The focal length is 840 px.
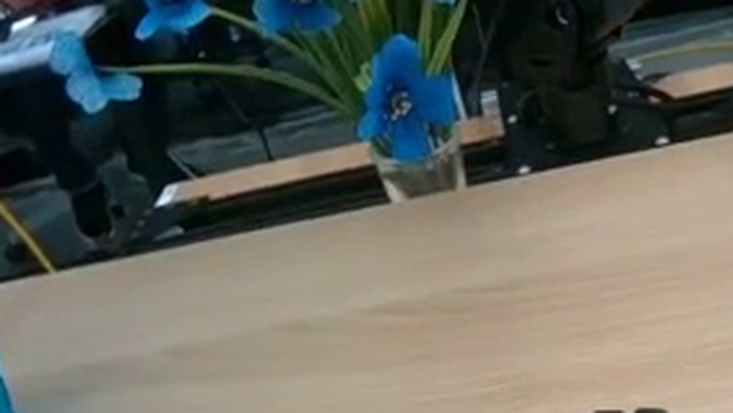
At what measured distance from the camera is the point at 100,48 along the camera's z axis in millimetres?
2114

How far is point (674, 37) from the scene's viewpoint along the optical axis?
0.876 metres

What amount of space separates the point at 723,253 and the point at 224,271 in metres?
0.189

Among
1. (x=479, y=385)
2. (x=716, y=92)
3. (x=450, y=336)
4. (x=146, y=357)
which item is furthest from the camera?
(x=716, y=92)

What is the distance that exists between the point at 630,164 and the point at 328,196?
402 millimetres

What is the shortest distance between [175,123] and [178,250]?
95.43 inches

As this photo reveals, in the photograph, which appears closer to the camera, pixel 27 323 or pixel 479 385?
pixel 479 385

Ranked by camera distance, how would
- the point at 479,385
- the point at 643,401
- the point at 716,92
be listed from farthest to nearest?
the point at 716,92, the point at 479,385, the point at 643,401

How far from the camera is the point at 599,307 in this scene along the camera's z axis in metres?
0.251

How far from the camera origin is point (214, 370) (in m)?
0.283

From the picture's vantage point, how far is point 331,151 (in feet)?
2.737

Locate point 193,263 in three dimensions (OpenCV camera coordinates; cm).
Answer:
(-6.8, 2.4, 35.7)

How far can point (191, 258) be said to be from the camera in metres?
0.363

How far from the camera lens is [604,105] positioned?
0.647 meters

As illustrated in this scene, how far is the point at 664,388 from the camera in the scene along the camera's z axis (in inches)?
8.32

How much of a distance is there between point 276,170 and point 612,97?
0.332 metres

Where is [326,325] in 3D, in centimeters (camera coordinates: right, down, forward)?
(-1.3, 4.0, 28.6)

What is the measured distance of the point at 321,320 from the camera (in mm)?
291

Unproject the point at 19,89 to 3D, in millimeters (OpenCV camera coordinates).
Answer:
(-878, -291, 2425)

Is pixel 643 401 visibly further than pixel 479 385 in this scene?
No

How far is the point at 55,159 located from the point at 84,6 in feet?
1.794

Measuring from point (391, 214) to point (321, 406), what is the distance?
117 millimetres

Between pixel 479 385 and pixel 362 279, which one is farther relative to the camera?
pixel 362 279
